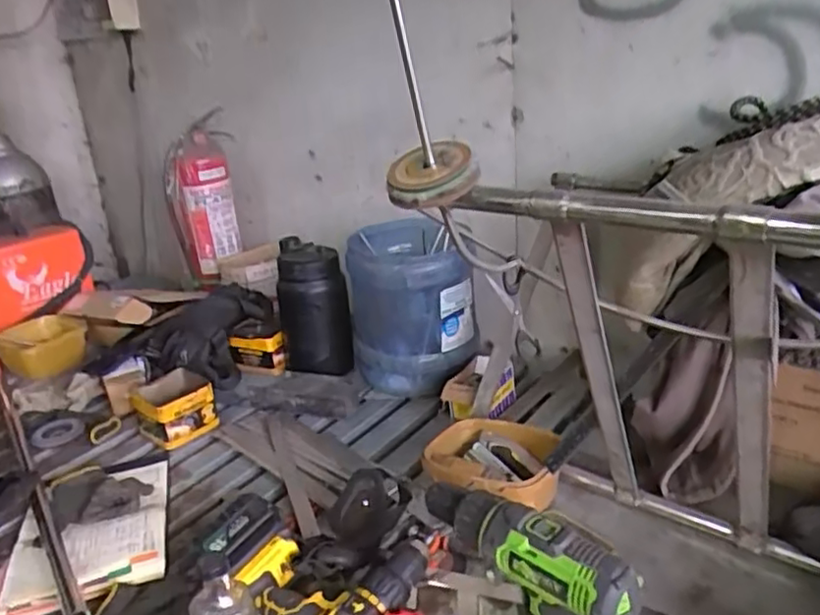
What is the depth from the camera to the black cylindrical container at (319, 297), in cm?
133.6
